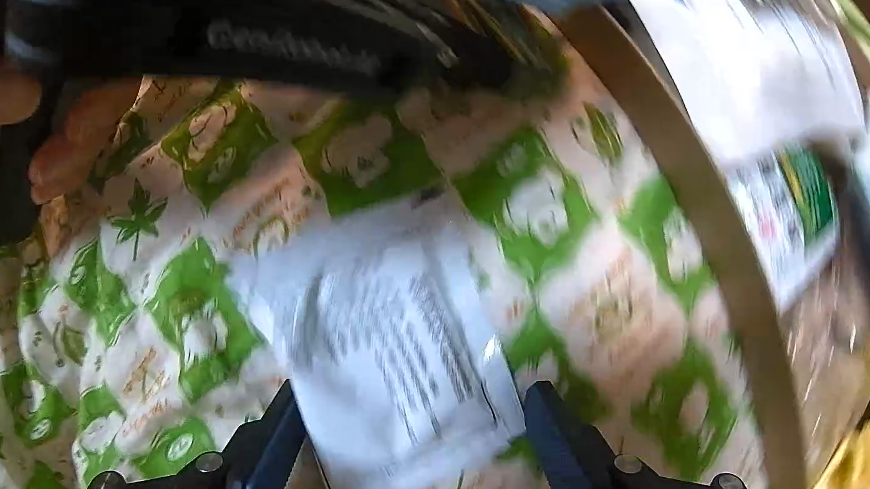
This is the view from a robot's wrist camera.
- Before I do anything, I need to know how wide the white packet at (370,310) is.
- about 5.4 centimetres
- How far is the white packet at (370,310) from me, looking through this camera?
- about 9.9 centimetres
